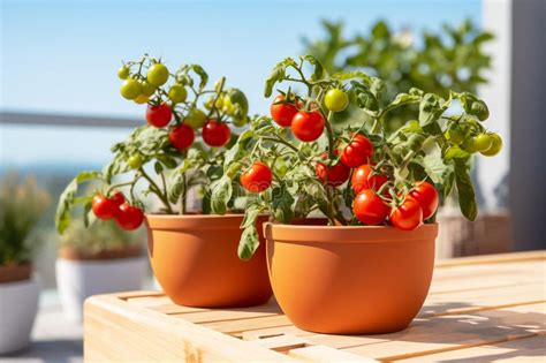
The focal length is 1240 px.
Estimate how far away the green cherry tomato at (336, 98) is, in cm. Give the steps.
Endpoints: (323, 100), (349, 100)
Real size ≈ 2.4 cm
Size in the image = 349 - 323 = 26 px
Depth = focal length * real size / size in the image = 1240 * 2.4 / 26 = 114.5 cm
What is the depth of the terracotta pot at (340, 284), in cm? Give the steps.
Endpoints: (268, 274), (433, 274)
Real size ≈ 15.7 cm
Size in the image = 433 - 268 = 165 px
Depth = focal length * real size / size in the image = 1240 * 15.7 / 165 = 118.0 cm
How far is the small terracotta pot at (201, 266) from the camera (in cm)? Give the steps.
Endpoints: (150, 260), (266, 260)
Real size ≈ 12.5 cm
Size in the image = 266 - 150 = 116 px
Depth = focal length * real size / size in the image = 1240 * 12.5 / 116 = 133.6 cm
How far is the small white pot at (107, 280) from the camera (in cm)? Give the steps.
Endpoints: (55, 279), (146, 279)
Real size ≈ 29.3 cm
Size in the image = 146 - 55 = 91 px
Depth = focal length * real size / size in the image = 1240 * 29.3 / 91 = 399.3 cm
